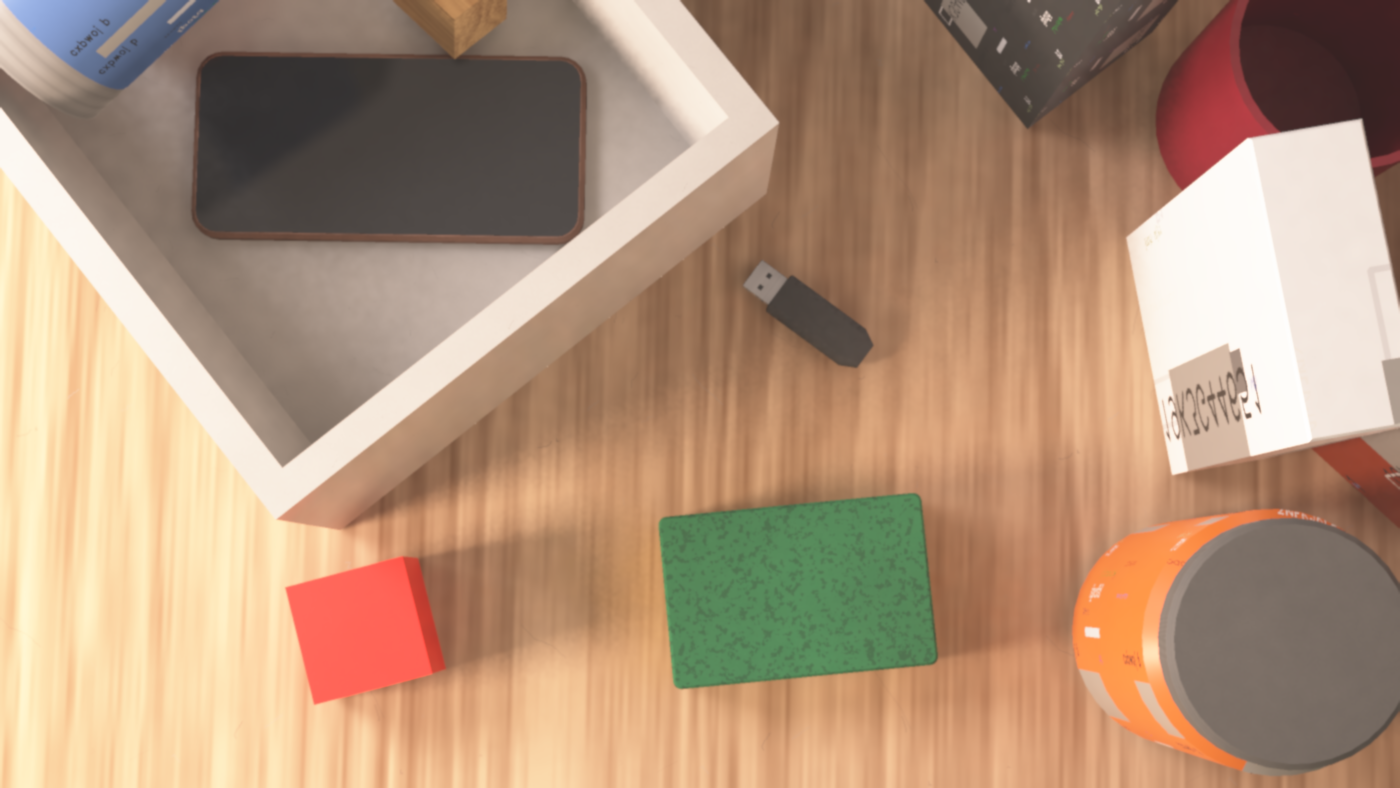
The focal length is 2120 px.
Measured from the camera, the point at (226,607) is 77.4 centimeters away.
The distance from the camera to the sponge located at (797,591) is 73.9 centimeters.
The plug located at (810,316) and the point at (858,539) are 8.7 centimeters apart.
Between the box located at (1271,302) and the block located at (365,628), the one more in the foreground is the box.
The segment joining the point at (331,112) and the box located at (1271,302) has a length of 35.1 centimeters.
The point at (621,450) sits 77.9 centimeters from the camera.
From where the picture was taken, the point at (472,42) is about 77.8 centimeters away.
